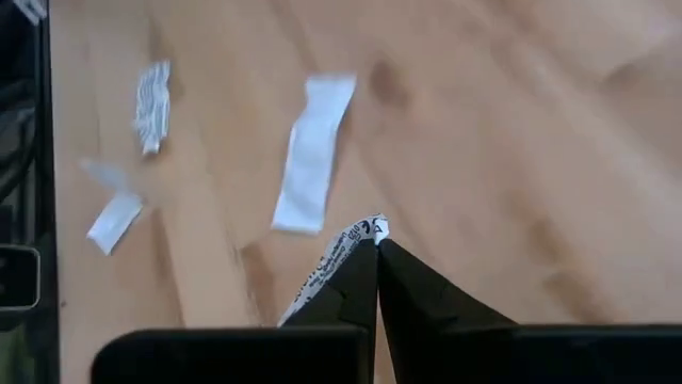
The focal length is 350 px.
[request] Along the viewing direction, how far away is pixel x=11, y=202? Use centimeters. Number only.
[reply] 25.2
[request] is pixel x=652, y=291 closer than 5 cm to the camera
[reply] No
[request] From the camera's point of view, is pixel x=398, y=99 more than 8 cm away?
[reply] Yes
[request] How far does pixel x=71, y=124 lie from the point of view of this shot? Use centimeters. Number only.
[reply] 28.5
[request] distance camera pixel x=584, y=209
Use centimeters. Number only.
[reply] 13.1
